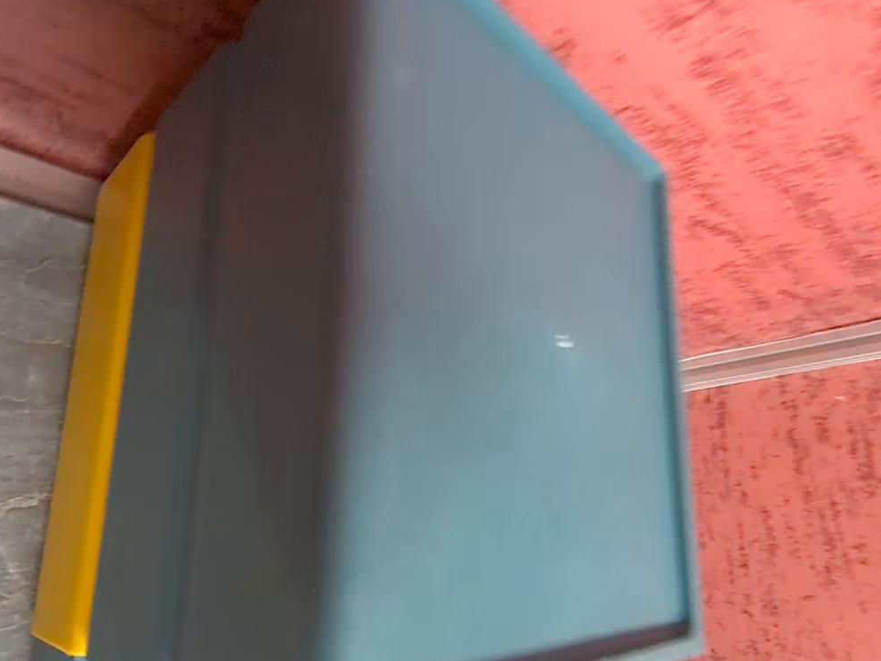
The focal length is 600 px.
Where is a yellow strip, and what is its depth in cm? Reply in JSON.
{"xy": [116, 241], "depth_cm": 26.4}
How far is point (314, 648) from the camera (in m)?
0.122
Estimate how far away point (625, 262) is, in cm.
24.6
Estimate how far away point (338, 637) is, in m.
0.123
